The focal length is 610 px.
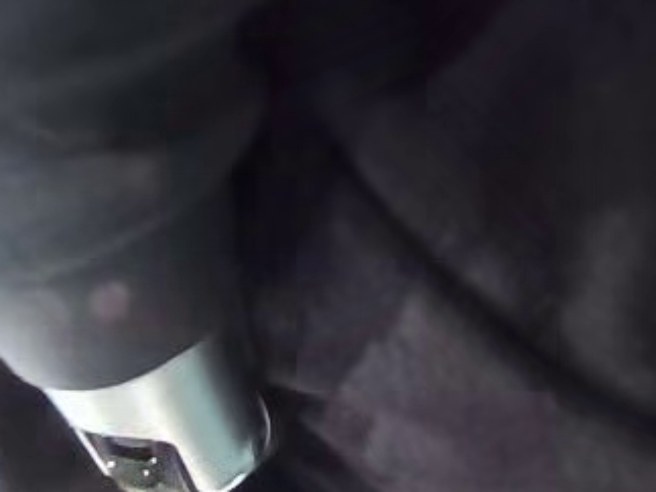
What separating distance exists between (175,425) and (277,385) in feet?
0.05

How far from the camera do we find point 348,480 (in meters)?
0.10

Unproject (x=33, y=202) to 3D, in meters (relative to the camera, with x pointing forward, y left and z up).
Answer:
(0.067, 0.033, 0.005)

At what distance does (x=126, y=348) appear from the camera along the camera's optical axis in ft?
0.27

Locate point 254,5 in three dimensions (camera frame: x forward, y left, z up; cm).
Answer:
(7.4, 0.9, 2.9)

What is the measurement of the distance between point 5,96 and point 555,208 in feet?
0.23

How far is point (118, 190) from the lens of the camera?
7.0 cm

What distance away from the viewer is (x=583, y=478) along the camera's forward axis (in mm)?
84

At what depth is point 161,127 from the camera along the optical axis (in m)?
0.07

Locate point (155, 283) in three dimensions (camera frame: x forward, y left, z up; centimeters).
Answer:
(7.9, 2.3, -0.5)

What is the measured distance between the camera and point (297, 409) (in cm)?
9.6

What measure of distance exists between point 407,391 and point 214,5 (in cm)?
5.5

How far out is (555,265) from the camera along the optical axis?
0.270 ft

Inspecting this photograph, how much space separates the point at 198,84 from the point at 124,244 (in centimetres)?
2.2

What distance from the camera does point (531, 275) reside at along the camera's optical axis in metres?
0.08

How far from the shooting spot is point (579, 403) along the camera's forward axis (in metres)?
0.08
